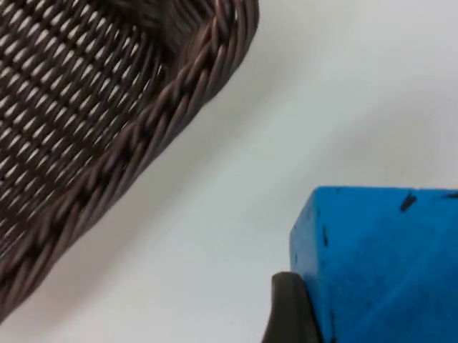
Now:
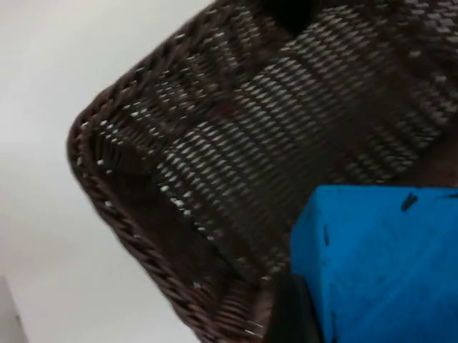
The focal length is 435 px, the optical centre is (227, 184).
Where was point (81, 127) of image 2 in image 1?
out of view
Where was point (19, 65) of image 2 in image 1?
out of view
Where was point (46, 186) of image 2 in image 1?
out of view
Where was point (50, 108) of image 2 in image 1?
out of view
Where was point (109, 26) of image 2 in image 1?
out of view
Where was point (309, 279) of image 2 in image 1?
on the gripper
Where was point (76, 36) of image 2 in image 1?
out of view
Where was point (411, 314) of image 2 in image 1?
on the gripper
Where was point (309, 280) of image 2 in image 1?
on the gripper
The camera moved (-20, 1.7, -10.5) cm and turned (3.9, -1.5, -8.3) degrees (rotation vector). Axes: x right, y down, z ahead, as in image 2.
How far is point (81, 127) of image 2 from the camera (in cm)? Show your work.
Match in image 1: out of view, so can't triangulate
Depth ≈ 27.6 cm
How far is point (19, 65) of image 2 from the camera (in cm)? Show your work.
Match in image 1: out of view, so can't triangulate
Depth ≈ 46.9 cm
